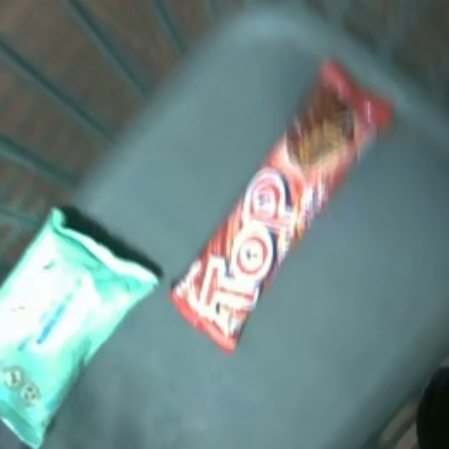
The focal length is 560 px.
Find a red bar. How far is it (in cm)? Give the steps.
Position in the image: (284, 208)
Opposite edges: (196, 327), (361, 86)
Size in the image = √((361 - 196)² + (327 - 86)²) = 292 px
Real size ≈ 18.2 cm
Depth = focal length × real size / size in the image = 560 × 18.2 / 292 = 34.9 cm
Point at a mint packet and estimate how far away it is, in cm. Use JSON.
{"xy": [49, 328], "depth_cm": 34.8}
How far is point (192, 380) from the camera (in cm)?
34.8
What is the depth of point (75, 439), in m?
0.361
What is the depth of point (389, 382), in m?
0.318
